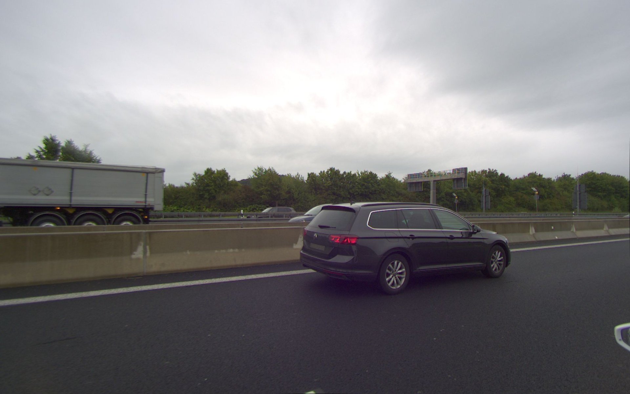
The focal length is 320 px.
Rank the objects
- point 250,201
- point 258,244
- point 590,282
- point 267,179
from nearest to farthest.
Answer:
1. point 258,244
2. point 590,282
3. point 267,179
4. point 250,201

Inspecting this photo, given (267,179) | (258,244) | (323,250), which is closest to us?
(323,250)

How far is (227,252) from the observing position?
7082mm

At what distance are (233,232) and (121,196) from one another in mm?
9180

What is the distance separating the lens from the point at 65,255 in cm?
569

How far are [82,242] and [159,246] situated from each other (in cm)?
126

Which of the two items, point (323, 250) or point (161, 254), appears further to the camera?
point (161, 254)

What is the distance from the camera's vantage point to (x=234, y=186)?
73.9 meters

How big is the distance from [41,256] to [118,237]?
115 cm

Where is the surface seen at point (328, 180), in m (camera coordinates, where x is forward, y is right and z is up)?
(78.45, 2.69, 4.36)

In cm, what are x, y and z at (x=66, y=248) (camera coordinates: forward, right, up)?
(570, -443, -82)

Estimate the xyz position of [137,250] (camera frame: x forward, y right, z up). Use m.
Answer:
(6.24, -3.47, -0.95)

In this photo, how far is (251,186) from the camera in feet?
247

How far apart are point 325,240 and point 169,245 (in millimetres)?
3628

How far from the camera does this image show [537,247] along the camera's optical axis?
10.8 metres

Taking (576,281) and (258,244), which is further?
(576,281)

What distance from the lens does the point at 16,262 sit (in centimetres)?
533

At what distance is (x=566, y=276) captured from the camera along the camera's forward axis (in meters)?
6.58

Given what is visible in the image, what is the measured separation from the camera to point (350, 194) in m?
79.7

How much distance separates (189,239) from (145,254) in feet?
2.78

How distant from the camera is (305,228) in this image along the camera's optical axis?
4.59m

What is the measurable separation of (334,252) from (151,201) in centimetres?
1227

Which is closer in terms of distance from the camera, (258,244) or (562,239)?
(258,244)
